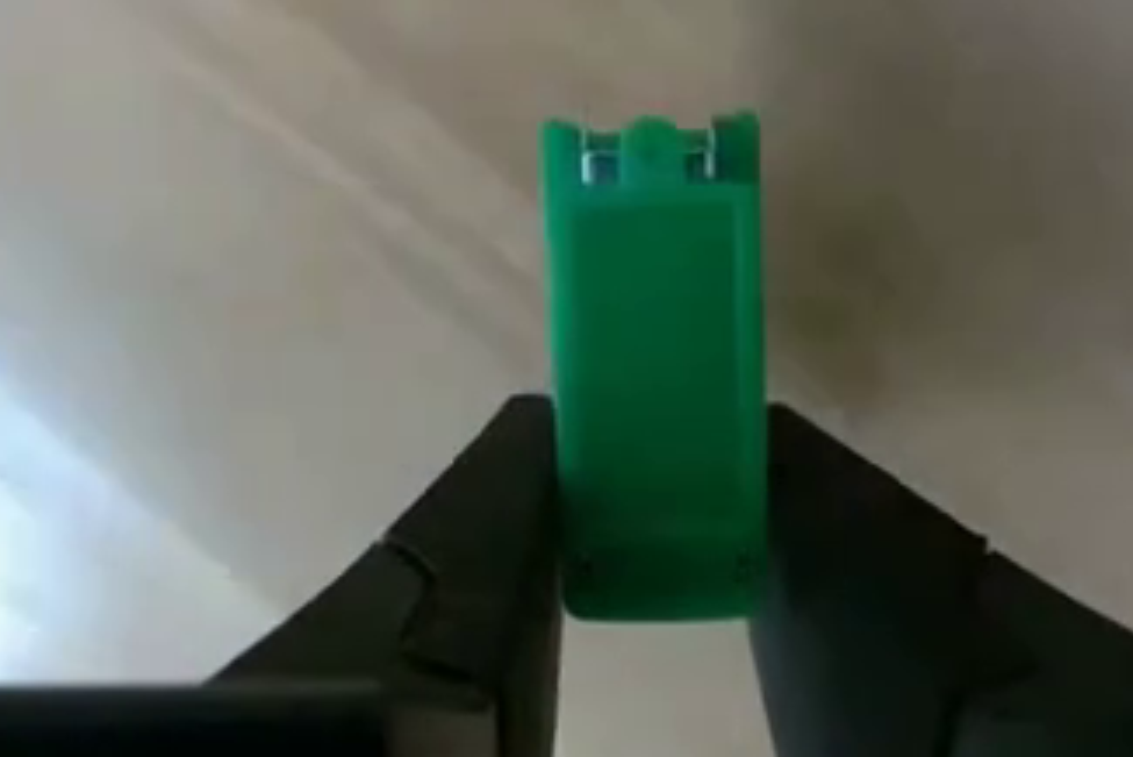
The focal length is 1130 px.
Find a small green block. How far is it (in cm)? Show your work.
Location: (657, 364)
Edge pixels: (648, 119), (663, 618)
Span in the image = sqrt((663 - 648)**2 + (618 - 119)**2) = 499 px
Physical span ~ 3.8 cm
Depth = focal length * physical span / span in the image = 1130 * 3.8 / 499 = 8.6 cm
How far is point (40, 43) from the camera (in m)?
0.120
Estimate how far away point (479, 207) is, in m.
0.116
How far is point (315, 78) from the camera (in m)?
0.115
